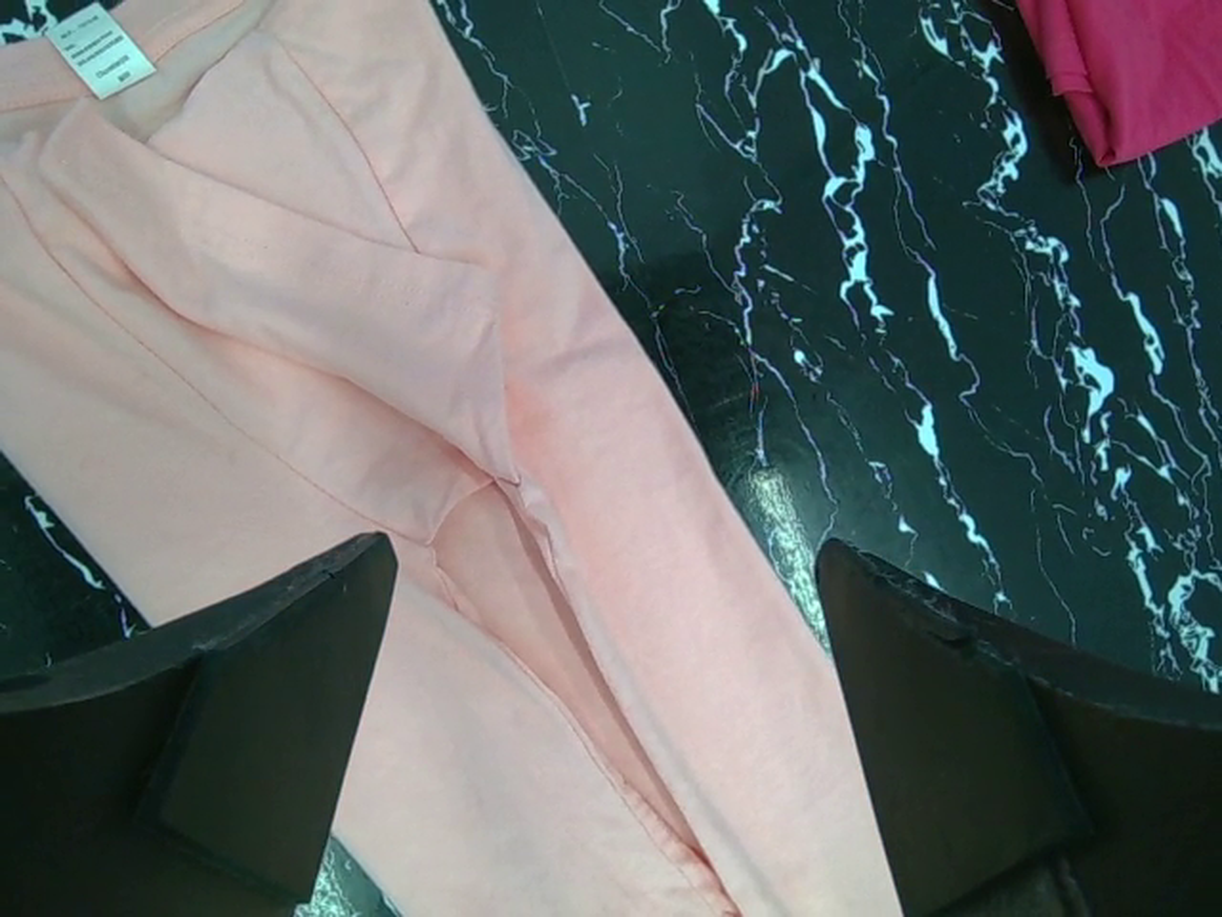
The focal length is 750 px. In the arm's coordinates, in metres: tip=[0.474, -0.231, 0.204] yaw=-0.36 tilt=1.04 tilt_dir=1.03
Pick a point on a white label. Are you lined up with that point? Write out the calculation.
White label: pixel (96, 46)
Where the gripper would land, going straight down: (485, 569)
Offset right in the image ≈ -0.166 m
Offset up in the image ≈ 0.209 m
Image right, in the arm's axes = (cos(yaw), sin(yaw)) = (cos(-0.36), sin(-0.36)) = (0.936, -0.352)
Image up, in the arm's axes = (-sin(yaw), cos(yaw)) = (0.352, 0.936)
Move = offset right × image right + offset up × image up = -0.166 × (0.936, -0.352) + 0.209 × (0.352, 0.936) = (-0.082, 0.254) m
New position = tip + move = (0.474, -0.231) + (-0.082, 0.254) = (0.392, 0.023) m
Length of the move = √((-0.082)² + 0.254²) = 0.267 m
Lined up (within 0.02 m)? 0.267 ≥ 0.02, so no
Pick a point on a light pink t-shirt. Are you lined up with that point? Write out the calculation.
Light pink t-shirt: pixel (302, 319)
Where the gripper would land, going straight down: (485, 569)
Offset right in the image ≈ -0.081 m
Offset up in the image ≈ 0.101 m
Image right, in the arm's axes = (cos(yaw), sin(yaw)) = (cos(-0.36), sin(-0.36)) = (0.936, -0.352)
Image up, in the arm's axes = (-sin(yaw), cos(yaw)) = (0.352, 0.936)
Move = offset right × image right + offset up × image up = -0.081 × (0.936, -0.352) + 0.101 × (0.352, 0.936) = (-0.040, 0.123) m
New position = tip + move = (0.474, -0.231) + (-0.040, 0.123) = (0.434, -0.108) m
Length of the move = √((-0.040)² + 0.123²) = 0.129 m
Lined up (within 0.02 m)? 0.129 ≥ 0.02, so no
